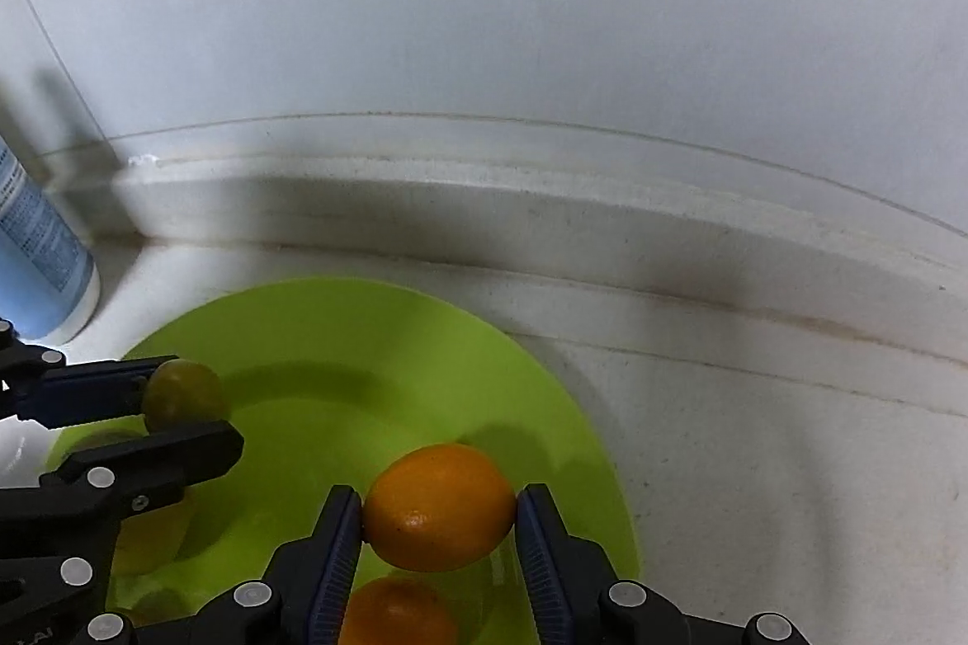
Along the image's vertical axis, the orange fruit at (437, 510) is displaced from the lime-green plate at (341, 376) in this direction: down.
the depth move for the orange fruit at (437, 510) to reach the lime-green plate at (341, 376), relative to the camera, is farther
